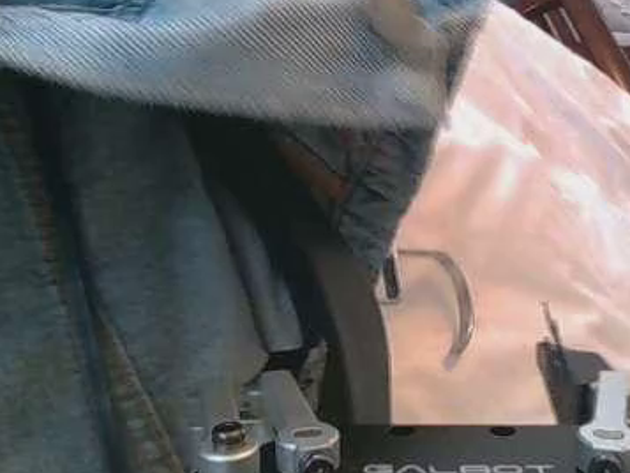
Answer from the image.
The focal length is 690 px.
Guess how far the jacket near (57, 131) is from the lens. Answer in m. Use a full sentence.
The range from the camera to the jacket near (57, 131) is 0.221 m.

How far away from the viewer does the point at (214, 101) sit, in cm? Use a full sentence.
Relative to the camera, the point at (214, 101) sits at a depth of 15.6 cm.

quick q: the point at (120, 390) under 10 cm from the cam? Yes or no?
No

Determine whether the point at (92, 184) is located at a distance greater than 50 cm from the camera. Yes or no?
No

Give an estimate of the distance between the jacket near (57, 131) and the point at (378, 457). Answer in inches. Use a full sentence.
The straight-line distance between the jacket near (57, 131) and the point at (378, 457) is 5.9 in.

